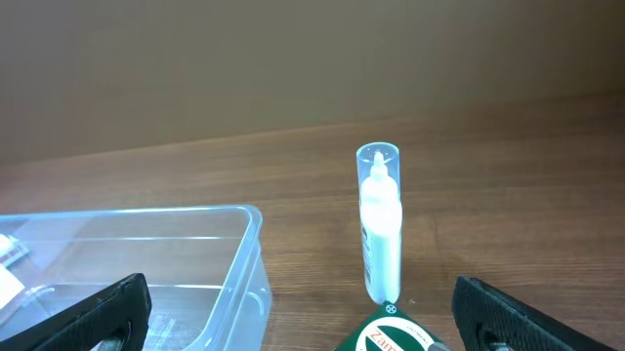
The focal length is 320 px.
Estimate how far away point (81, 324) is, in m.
0.07
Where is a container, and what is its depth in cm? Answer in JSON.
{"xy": [70, 252], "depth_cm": 32.4}
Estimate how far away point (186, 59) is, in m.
0.56
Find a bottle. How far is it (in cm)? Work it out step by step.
Pixel: (378, 213)
Opposite edges: (362, 224), (402, 222)
Size in the image = √((402 - 362)² + (224 - 222)²) = 40 px
Real size ≈ 2.8 cm
Depth = focal length × real size / size in the image = 320 × 2.8 / 40 = 22.4 cm
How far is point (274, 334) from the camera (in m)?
0.27
